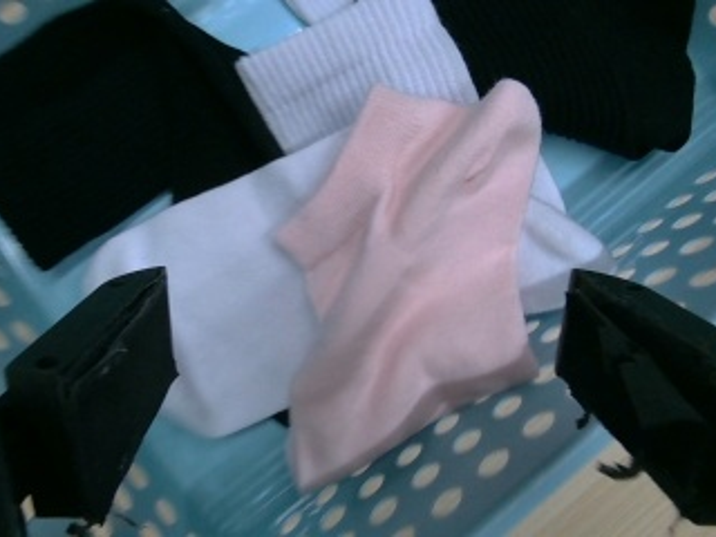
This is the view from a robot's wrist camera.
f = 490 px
Report the depth value at the spot at pixel [119, 54]. [millimetres]
Close to 172 mm.

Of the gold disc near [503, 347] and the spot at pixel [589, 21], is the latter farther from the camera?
I don't see the gold disc anywhere in the frame.

Need the farther of the spot at pixel [603, 204] and the black sock near [83, 124] from the camera.
I'd go with the spot at pixel [603, 204].

How far away from the viewer does the spot at pixel [25, 202] sit in millimetres?
It's roughly 163 mm from the lens.

Estimate the distance that separates the pink sock near [419, 269] and the spot at pixel [142, 504]. [millimetres]
roughly 113 mm

